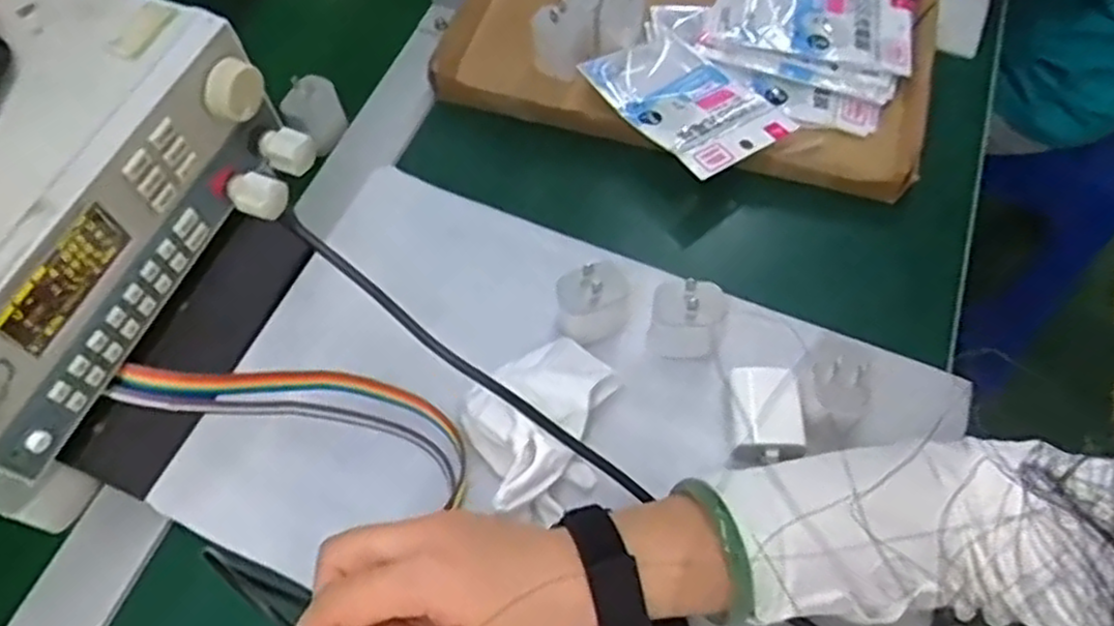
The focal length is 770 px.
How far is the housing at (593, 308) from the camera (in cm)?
47.7
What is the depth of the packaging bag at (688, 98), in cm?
57.1
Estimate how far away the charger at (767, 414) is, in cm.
44.8
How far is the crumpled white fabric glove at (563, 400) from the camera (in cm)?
44.5
